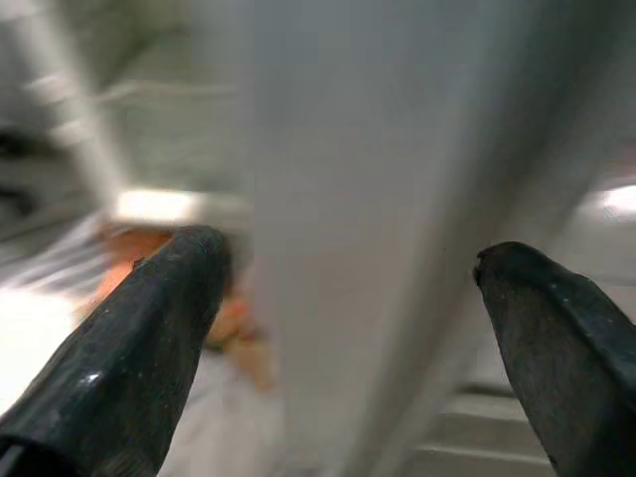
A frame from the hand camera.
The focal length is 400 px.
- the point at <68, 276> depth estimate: 38.0 in
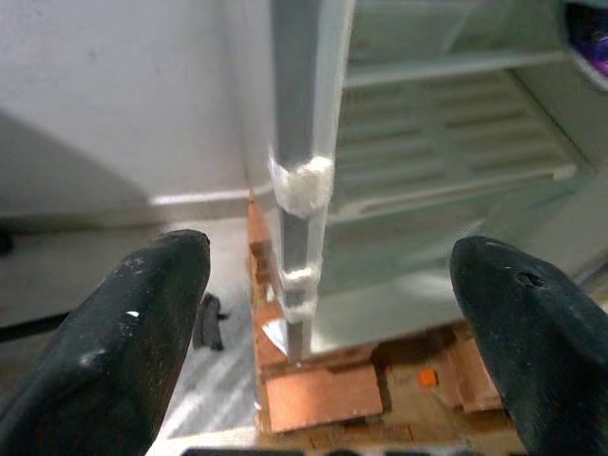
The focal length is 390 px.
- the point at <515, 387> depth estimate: 2.9 in
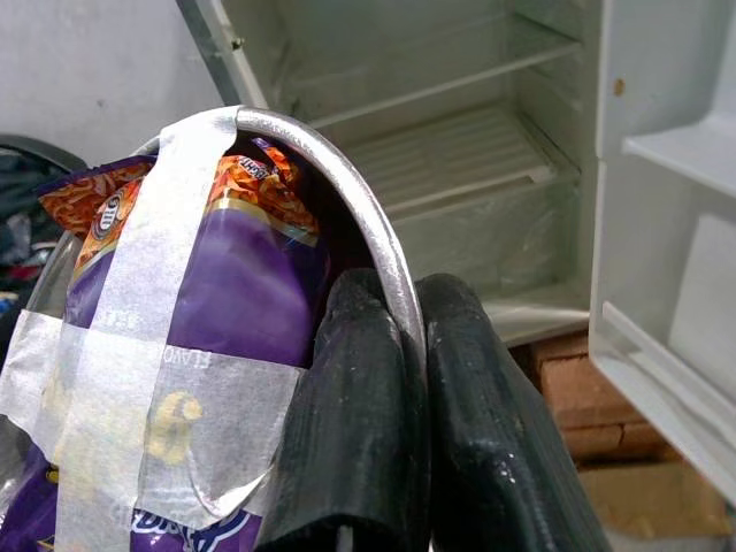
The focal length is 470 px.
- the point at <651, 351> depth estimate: 19.8 in
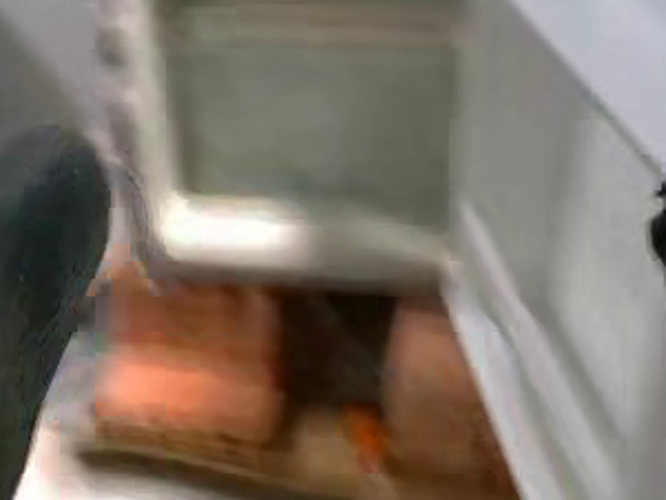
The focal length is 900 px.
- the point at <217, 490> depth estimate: 39.3 in
